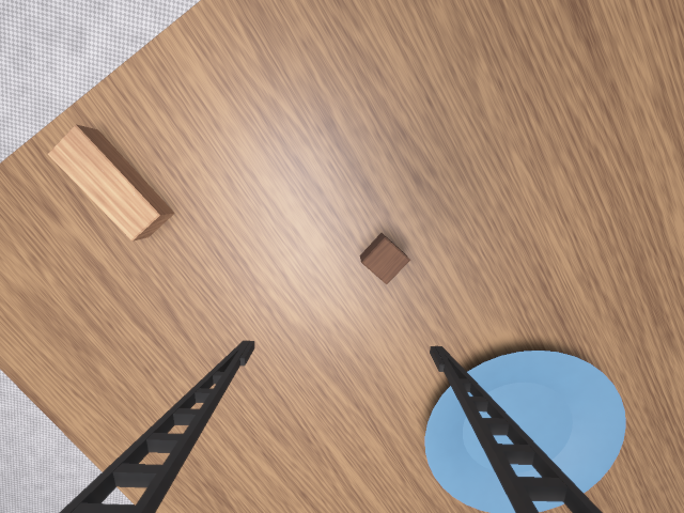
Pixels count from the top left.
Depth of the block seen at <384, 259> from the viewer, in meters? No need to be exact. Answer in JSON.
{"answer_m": 0.25}
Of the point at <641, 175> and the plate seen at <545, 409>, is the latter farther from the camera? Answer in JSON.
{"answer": true}
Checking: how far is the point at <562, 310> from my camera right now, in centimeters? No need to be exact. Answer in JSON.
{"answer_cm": 29}
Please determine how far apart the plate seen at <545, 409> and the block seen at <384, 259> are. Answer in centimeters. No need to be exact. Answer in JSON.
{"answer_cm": 26}
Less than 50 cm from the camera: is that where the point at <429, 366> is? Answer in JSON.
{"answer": true}
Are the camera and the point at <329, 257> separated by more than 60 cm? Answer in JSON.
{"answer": false}
